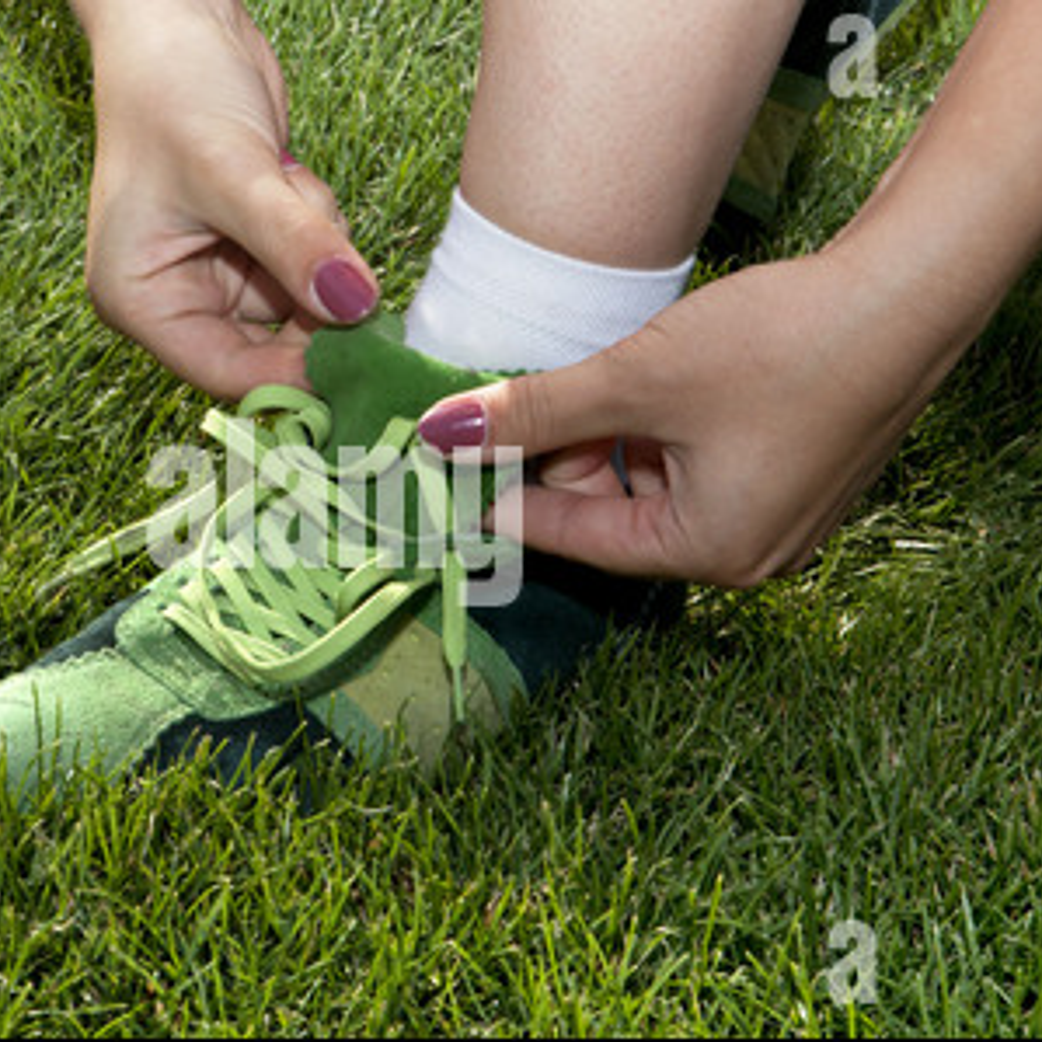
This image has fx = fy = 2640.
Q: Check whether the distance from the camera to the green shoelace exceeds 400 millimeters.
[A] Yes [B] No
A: A
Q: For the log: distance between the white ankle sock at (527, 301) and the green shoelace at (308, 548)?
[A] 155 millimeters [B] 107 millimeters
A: B
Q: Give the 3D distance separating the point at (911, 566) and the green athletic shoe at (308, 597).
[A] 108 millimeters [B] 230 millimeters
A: B
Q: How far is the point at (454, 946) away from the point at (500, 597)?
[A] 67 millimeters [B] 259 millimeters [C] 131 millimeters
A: C
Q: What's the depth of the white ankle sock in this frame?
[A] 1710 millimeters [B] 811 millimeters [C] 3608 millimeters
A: B
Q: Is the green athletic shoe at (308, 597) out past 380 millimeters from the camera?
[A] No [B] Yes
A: B
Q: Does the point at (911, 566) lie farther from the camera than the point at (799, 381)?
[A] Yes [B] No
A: A
